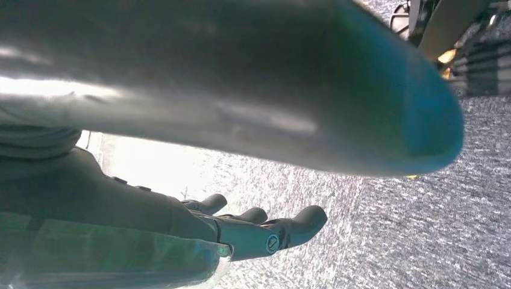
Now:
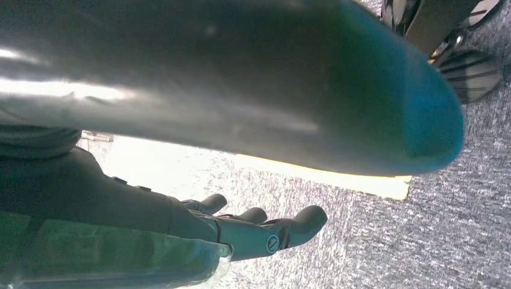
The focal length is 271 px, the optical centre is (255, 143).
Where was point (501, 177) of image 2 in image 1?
out of view
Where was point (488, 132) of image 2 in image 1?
[509, 109]
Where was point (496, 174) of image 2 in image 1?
out of view
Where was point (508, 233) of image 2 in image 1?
out of view
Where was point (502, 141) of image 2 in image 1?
out of view
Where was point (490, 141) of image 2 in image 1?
out of view
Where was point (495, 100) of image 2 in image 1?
out of view
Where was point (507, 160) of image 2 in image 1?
out of view
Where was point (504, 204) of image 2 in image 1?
out of view
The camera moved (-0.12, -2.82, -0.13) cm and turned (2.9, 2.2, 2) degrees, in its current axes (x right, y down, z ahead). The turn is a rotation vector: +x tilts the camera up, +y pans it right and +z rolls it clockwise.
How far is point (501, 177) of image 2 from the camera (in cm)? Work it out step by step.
In image 1: out of view, so can't triangulate
Depth ≈ 42.7 cm
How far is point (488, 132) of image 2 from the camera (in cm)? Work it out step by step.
In image 1: (509, 109)
Lens distortion: small
With the camera's turn undone = (509, 109) rotated by (-2.9, -2.2, -2) degrees = (488, 115)
Parallax in y = 115 − 132 = -17 px
Pixels from centre = 115 − 143 = -28 px
Depth = (focal length × move down − pixels from centre × move ahead) / parallax = (271 × (-2.82) − (-28) × (-0.13)) / (-17) = (-764.22 − 3.64) / (-17) = -767.86 / (-17) = 45.2 cm
